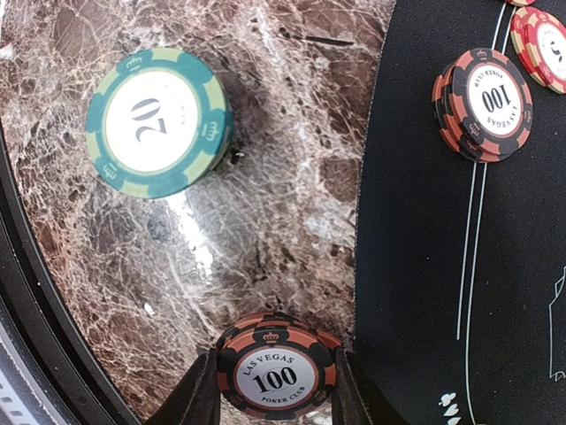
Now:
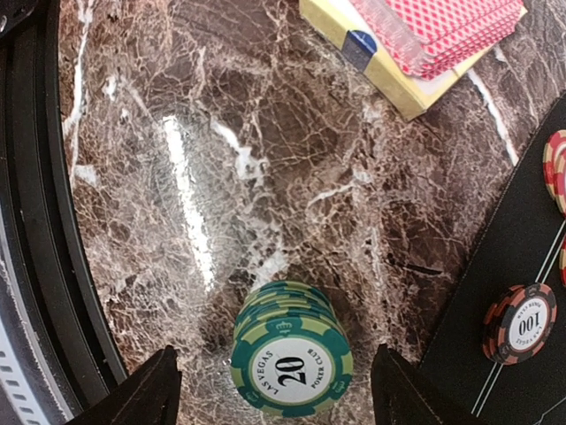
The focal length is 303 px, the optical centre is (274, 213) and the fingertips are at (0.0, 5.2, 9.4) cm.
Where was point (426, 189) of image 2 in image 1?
out of view
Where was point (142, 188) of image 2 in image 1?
[47, 41]
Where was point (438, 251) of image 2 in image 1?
[342, 22]
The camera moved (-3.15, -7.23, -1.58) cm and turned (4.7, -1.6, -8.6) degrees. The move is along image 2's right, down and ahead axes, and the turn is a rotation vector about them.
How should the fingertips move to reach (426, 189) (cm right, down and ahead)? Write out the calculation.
In image 1: out of view, so can't triangulate
Depth ≈ 11.2 cm
Right of the camera ≈ 6.1 cm
Down from the camera ≈ -0.9 cm
Offset = (right, down, depth) - fingertips = (6.1, -0.9, 11.2) - (0.0, 5.2, 9.4) = (6.1, -6.1, 1.8) cm
Is that point where the fingertips would close? no
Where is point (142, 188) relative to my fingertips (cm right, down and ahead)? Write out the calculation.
In image 1: (47, 41)
Lens distortion: too large to triangulate
Depth ≈ 11.9 cm
Right of the camera ≈ -5.6 cm
Down from the camera ≈ -1.0 cm
Offset = (right, down, depth) - fingertips = (-5.6, -1.0, 11.9) - (0.0, 5.2, 9.4) = (-5.6, -6.2, 2.5) cm
Is that point where the fingertips would close? no
